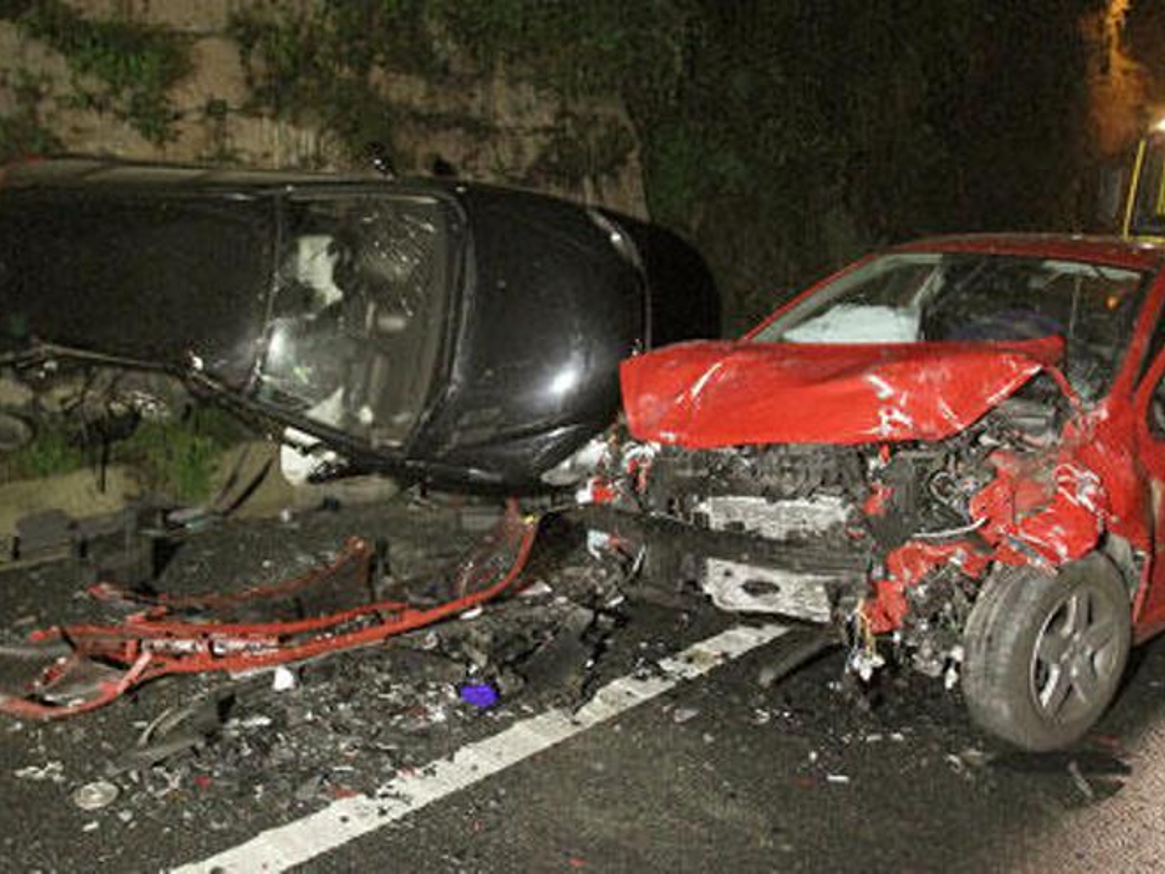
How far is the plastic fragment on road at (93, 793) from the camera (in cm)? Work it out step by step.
Endpoints: (73, 802), (120, 790)
Real size ≈ 14.7 cm
Size in pixels = sqrt((120 - 73)^2 + (802 - 790)^2) = 49 px
Focal length ≈ 1160 px
Depth = focal length * real size / size in pixels = 1160 * 14.7 / 49 = 348.0 cm
